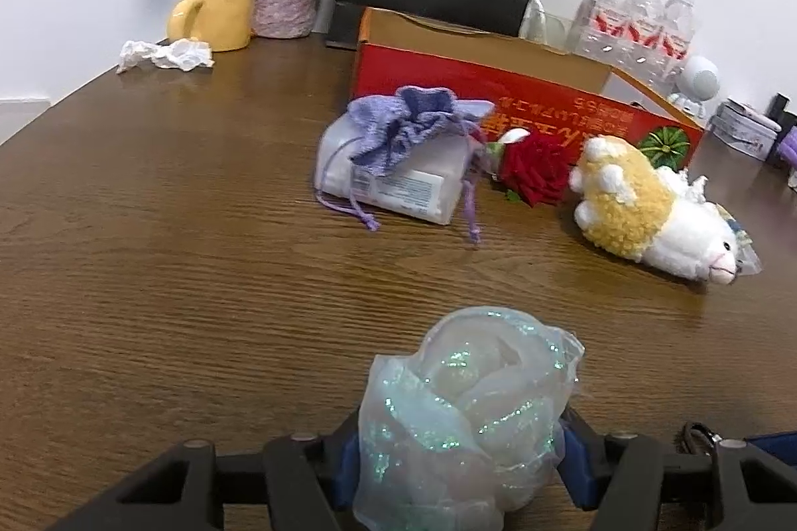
The red rose at pixel (536, 167) is roughly 5 cm across.
The distance between the lens and the red box at pixel (483, 77) is 37 cm.
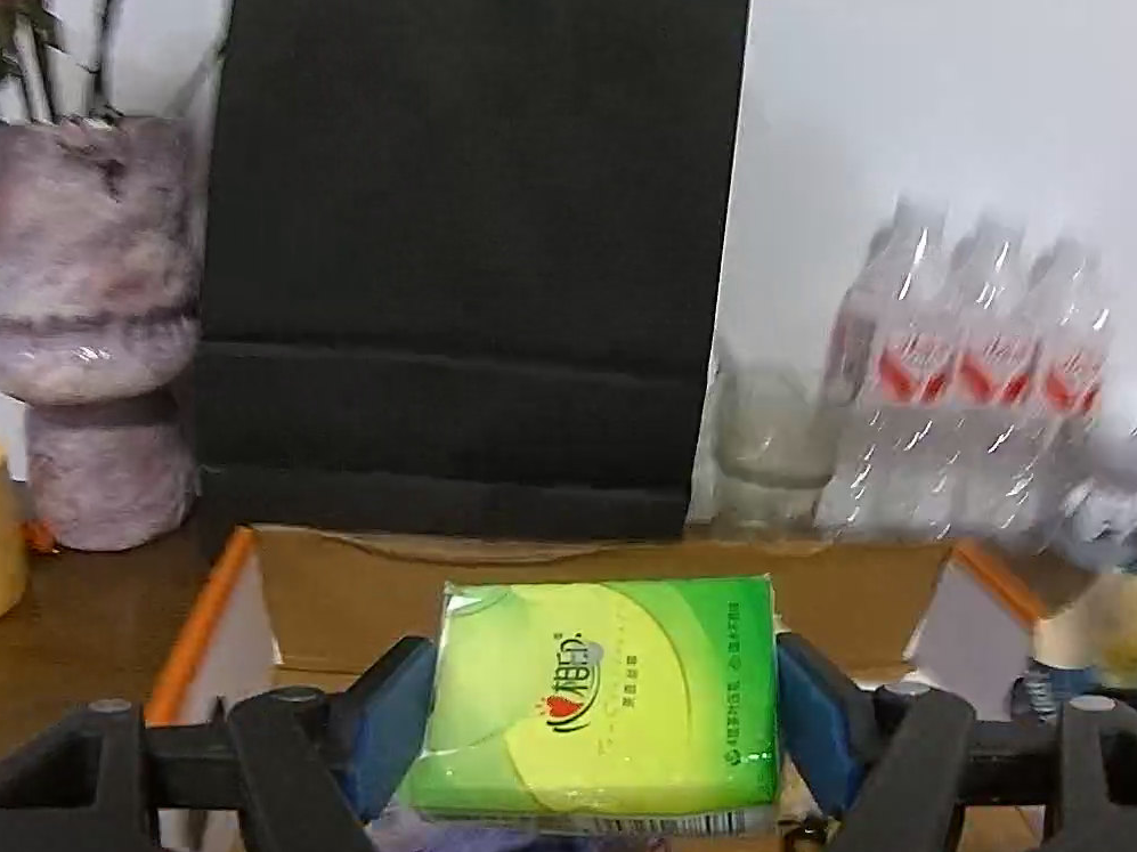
The green tissue pack at pixel (604, 702) is roughly 5 cm across.
The distance between the lens and the open cardboard box at pixel (534, 560) is 36 cm.
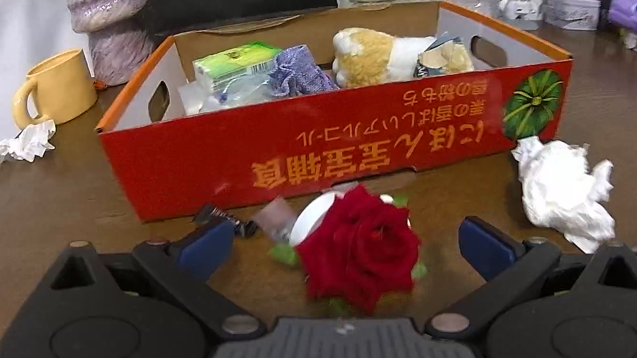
The distance between the lens and the crumpled white tissue at pixel (563, 189) is 18 cm.
